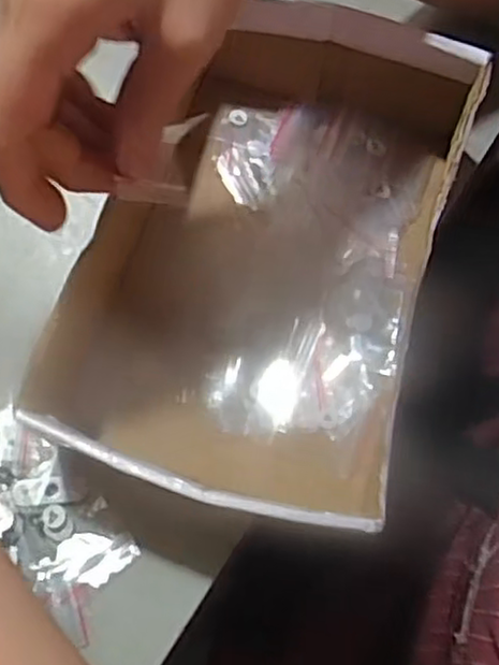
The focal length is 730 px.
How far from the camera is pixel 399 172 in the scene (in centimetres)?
39.0

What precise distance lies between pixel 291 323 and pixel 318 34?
0.478ft

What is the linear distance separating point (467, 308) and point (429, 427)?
0.098 m

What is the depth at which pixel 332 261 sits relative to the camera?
367 millimetres

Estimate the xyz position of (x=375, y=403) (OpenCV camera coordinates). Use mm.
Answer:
(60, 34, 348)

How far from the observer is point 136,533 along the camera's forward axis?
0.337m

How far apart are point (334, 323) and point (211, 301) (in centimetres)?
6.3

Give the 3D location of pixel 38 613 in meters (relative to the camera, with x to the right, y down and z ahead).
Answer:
(-0.080, 0.107, 0.285)

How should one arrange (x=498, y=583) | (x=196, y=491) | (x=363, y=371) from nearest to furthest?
(x=196, y=491)
(x=498, y=583)
(x=363, y=371)

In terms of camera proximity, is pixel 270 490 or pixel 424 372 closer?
pixel 270 490

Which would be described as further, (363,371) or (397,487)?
(397,487)

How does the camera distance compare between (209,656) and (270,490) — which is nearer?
(270,490)

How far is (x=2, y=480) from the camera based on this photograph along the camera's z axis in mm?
338

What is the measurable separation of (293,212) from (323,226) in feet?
0.056

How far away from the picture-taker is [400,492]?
0.498 meters

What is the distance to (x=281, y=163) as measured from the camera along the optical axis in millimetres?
385

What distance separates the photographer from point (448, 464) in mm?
501

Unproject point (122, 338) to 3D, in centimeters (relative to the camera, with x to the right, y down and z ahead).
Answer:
(-6.1, 0.3, 35.7)

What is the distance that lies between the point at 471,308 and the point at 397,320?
0.211 metres

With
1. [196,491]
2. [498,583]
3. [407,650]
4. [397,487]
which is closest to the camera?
[196,491]

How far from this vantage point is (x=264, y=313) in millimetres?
367

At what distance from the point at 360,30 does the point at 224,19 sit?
0.462 feet

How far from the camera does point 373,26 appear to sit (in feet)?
1.149
